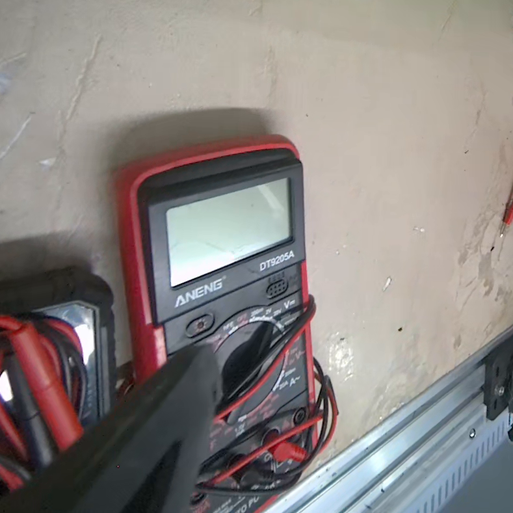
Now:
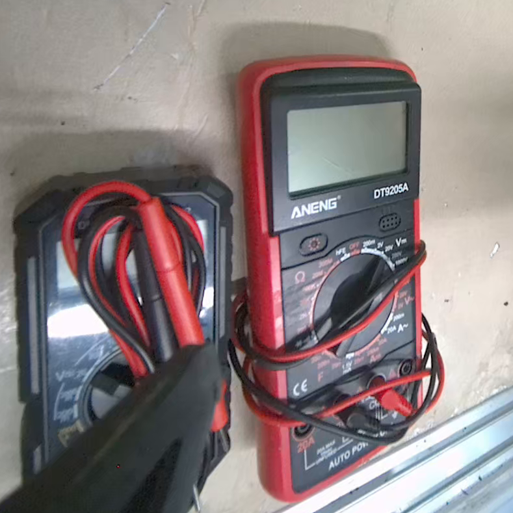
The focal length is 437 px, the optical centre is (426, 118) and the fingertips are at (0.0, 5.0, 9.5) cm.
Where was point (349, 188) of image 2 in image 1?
[234, 267]
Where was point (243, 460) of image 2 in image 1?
out of view
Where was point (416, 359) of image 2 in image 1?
[309, 405]
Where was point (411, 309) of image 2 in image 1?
[303, 362]
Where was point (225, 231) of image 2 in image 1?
[106, 330]
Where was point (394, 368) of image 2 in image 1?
[288, 419]
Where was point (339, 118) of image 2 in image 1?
[219, 205]
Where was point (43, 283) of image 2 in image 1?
out of view
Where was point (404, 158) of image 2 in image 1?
[289, 228]
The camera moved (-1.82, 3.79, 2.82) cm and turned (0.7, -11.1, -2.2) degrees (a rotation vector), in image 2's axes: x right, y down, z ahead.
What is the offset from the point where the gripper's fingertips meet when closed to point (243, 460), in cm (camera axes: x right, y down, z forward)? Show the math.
In image 1: out of view, so can't triangulate
Depth ≈ 21.4 cm
Right of the camera ≈ -9.0 cm
Down from the camera ≈ 15.7 cm
Offset = (right, down, depth) − fingertips = (-9.0, 15.7, 21.4) − (0.0, 5.0, 9.5) = (-9.0, 10.7, 11.9) cm
Would the fingertips close on that exact spot? no
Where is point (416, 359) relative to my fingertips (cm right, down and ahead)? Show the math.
In image 1: (309, 405)
Lens distortion: small, but non-square pixels can throw off triangulation
Depth ≈ 23.2 cm
Right of the camera ≈ -0.5 cm
Down from the camera ≈ 12.0 cm
Offset = (right, down, depth) − fingertips = (-0.5, 12.0, 23.2) − (0.0, 5.0, 9.5) = (-0.5, 7.0, 13.7) cm
Would the fingertips close on that exact spot? no
